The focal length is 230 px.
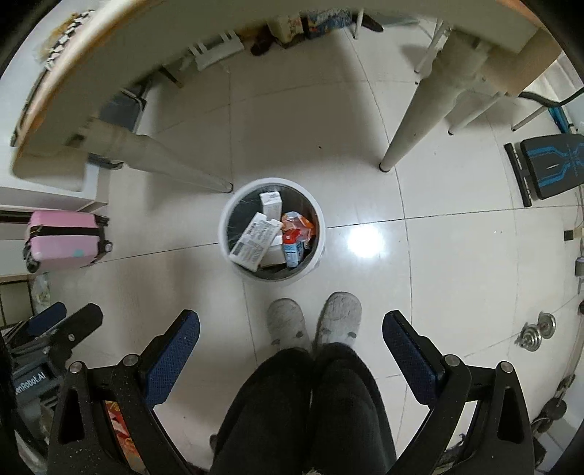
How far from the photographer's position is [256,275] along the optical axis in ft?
1.697

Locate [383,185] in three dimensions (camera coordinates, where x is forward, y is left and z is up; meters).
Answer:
(0.685, -0.305, 0.203)

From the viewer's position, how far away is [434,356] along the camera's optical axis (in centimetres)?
7.2

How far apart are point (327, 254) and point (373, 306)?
0.234m

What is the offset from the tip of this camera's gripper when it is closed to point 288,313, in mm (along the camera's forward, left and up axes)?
(560, 9, -170)

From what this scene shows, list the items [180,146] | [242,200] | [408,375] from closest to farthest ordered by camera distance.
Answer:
[408,375] < [242,200] < [180,146]

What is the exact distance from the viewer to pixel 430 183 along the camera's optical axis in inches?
25.92

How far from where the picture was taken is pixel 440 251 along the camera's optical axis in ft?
2.156

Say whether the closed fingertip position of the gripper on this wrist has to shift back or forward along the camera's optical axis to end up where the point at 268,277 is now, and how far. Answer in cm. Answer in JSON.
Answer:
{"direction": "forward", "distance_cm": 39.0}

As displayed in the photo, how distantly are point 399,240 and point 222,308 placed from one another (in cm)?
66.4

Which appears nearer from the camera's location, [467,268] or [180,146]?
[467,268]

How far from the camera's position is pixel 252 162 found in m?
0.758

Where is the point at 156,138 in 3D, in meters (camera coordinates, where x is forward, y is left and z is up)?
(0.846, 0.642, 0.520)

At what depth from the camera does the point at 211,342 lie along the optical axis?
2.609 ft

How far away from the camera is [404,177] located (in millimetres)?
673

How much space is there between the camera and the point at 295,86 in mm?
727

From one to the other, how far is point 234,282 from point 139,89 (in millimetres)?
1178

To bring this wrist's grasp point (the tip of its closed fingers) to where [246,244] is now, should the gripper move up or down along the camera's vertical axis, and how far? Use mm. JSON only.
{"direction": "up", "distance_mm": 41}

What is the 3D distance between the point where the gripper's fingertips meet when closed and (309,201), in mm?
359

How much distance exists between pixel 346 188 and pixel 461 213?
1.478 feet

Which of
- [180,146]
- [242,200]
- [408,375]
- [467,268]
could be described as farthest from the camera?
[180,146]

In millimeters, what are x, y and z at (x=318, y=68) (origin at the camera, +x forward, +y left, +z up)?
(709, -114, 733)

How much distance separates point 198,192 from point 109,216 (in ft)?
2.065

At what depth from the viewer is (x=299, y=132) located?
2.387 ft

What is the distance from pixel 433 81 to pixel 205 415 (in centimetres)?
139.4

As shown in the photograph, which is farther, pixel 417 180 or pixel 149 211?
pixel 149 211

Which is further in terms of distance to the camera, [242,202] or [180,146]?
[180,146]
